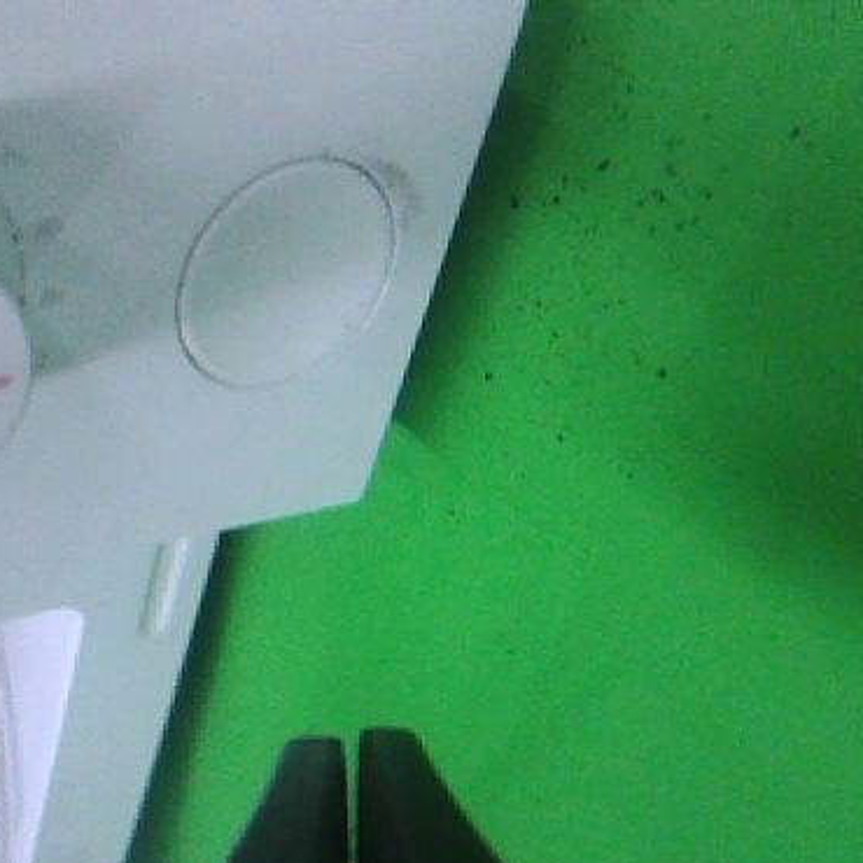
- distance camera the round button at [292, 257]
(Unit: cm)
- 15.6 cm
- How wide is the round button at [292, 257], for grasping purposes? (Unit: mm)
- 34 mm
